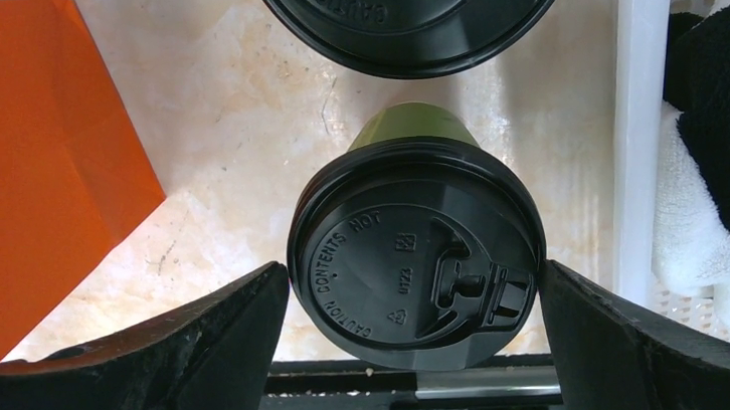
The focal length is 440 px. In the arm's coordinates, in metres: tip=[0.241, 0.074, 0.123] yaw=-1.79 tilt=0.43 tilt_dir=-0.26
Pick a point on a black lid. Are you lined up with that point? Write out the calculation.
Black lid: at (416, 241)
Where the gripper would land: (413, 268)
Gap right in the picture ≈ 0.002 m
Gap up in the picture ≈ 0.016 m
Picture right, in the arm's axes = (cos(yaw), sin(yaw)) = (cos(-1.79), sin(-1.79)) = (-0.217, -0.976)
Picture up, in the arm's axes = (-sin(yaw), cos(yaw)) = (0.976, -0.217)
Move = gap right * picture right + gap up * picture up = 0.002 * (-0.217, -0.976) + 0.016 * (0.976, -0.217) = (0.015, -0.005) m
New position = tip + move = (0.241, 0.074) + (0.015, -0.005) = (0.256, 0.069) m
Distance to move = sqrt(0.015^2 + (-0.005)^2) = 0.016 m
Lined up (within 0.02 m)? 0.016 < 0.02, so yes
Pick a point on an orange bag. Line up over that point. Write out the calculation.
Orange bag: at (78, 188)
Where the gripper would land: (413, 268)
Gap right in the picture ≈ -0.147 m
Gap up in the picture ≈ 0.008 m
Picture right, in the arm's axes = (cos(yaw), sin(yaw)) = (cos(-1.79), sin(-1.79)) = (-0.217, -0.976)
Picture up, in the arm's axes = (-sin(yaw), cos(yaw)) = (0.976, -0.217)
Move = gap right * picture right + gap up * picture up = -0.147 * (-0.217, -0.976) + 0.008 * (0.976, -0.217) = (0.040, 0.142) m
New position = tip + move = (0.241, 0.074) + (0.040, 0.142) = (0.281, 0.216) m
Distance to move = sqrt(0.040^2 + 0.142^2) = 0.148 m
Lined up already (within 0.02 m)? 0.148 >= 0.02, so no
